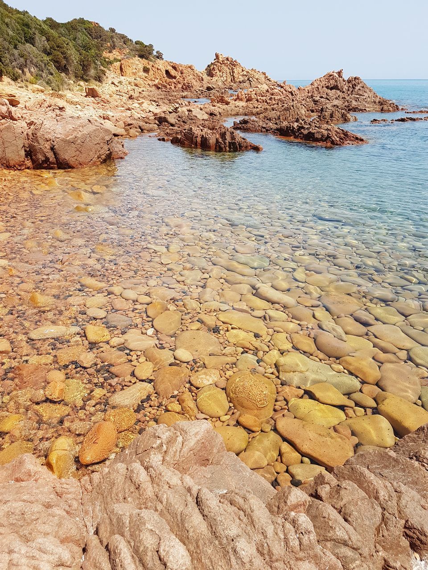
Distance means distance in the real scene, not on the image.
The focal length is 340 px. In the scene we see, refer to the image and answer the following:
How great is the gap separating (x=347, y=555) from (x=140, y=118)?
99.2 ft

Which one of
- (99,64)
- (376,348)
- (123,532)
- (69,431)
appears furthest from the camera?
(99,64)

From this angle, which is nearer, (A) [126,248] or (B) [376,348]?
(B) [376,348]

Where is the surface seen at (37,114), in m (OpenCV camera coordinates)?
(-7.15, -6.91, 13.95)

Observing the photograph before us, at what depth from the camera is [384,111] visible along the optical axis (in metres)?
43.0

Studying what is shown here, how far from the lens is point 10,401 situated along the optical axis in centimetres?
335

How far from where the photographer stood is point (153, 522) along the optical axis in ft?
5.11

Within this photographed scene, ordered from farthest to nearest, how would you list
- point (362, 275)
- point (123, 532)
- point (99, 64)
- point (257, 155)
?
point (99, 64), point (257, 155), point (362, 275), point (123, 532)

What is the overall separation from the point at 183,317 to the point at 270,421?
1973 mm

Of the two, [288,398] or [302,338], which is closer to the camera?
[288,398]

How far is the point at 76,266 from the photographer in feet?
19.7

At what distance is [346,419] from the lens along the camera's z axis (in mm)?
3359

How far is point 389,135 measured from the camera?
25.5 meters

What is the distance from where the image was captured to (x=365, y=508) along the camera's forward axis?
5.77 feet

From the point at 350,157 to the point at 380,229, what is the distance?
449 inches

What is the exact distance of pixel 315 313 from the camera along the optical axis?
16.3 feet

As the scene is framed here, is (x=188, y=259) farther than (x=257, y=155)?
No

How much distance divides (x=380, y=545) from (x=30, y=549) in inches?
61.4

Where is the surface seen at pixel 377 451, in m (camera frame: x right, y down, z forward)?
(1.12, 1.14, 2.34)

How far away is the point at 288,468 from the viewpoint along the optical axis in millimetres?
2883

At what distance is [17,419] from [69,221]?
5890 millimetres

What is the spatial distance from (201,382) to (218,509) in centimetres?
213

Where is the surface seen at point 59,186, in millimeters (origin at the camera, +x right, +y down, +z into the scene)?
(-4936, -3141, 10992)
